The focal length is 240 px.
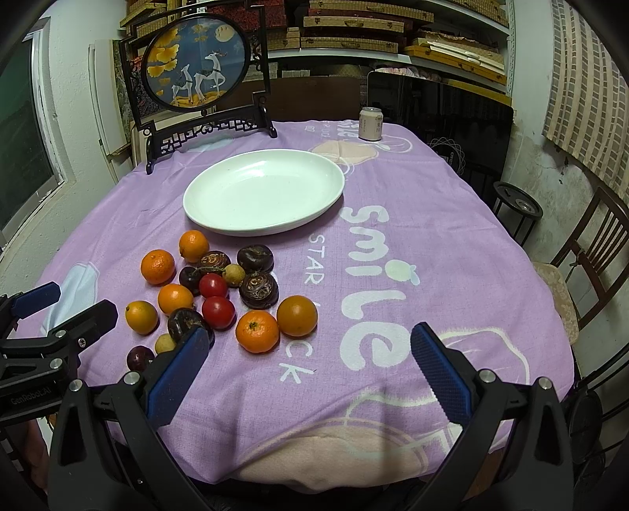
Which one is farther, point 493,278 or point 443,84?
point 443,84

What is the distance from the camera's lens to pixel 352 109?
44.99 inches

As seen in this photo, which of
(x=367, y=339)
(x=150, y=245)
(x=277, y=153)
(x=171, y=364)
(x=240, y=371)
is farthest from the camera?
(x=277, y=153)

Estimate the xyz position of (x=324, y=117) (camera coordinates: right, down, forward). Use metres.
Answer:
(0.074, -0.769, 1.178)

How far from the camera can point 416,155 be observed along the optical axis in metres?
0.504

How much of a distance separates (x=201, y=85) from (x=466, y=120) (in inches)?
52.93

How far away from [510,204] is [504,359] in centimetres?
120.5

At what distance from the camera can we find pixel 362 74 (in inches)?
41.87

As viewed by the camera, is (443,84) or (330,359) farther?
(443,84)

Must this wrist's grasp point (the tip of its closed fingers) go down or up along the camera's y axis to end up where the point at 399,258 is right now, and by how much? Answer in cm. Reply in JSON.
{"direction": "up", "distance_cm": 3.5}

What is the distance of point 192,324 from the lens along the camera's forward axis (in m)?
0.196

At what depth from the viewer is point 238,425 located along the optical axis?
147mm

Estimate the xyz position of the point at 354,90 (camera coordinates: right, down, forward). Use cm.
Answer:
(23.5, -90.1, 107.5)

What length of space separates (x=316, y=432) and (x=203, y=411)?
3.62 inches

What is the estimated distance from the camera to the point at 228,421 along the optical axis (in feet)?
0.489

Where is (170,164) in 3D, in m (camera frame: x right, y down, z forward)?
(-0.384, -0.254, 0.545)

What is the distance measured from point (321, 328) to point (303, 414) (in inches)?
3.29

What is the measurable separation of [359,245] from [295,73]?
1277mm

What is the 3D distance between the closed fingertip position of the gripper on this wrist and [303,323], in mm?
72

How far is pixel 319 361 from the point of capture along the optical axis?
19.3cm

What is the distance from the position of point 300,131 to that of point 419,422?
0.733m

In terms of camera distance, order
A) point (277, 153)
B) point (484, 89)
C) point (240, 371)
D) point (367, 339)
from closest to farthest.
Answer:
1. point (240, 371)
2. point (367, 339)
3. point (277, 153)
4. point (484, 89)

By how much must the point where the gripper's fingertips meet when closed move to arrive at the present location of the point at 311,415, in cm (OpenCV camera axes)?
(-0.1, 8.4, 2.6)

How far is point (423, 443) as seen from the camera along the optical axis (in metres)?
0.127

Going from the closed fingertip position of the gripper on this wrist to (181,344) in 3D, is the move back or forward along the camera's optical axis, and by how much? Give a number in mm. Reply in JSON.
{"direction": "back", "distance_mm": 44}

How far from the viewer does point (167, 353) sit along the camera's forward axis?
0.253 feet

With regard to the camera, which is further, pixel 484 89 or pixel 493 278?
pixel 484 89
